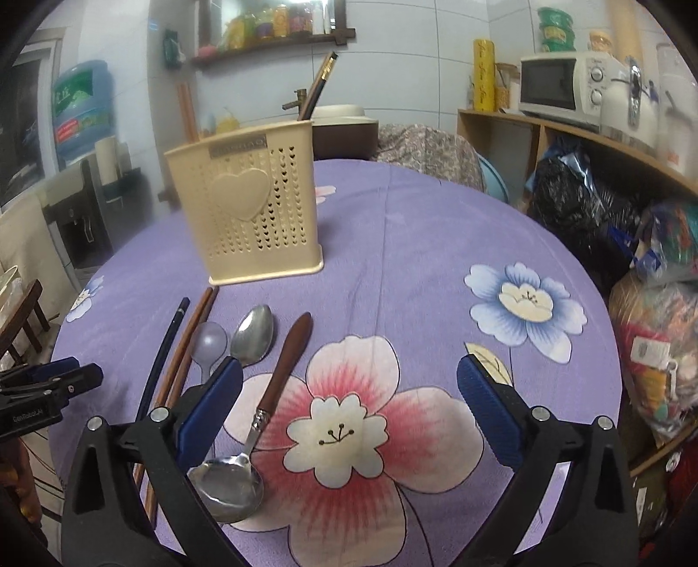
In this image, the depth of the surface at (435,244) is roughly 323 millimetres.
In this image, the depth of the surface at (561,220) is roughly 497 millimetres.
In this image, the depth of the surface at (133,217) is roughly 817 millimetres.
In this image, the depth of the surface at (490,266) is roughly 279 millimetres.
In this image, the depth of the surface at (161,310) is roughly 243 millimetres.
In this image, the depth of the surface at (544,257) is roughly 288 millimetres.
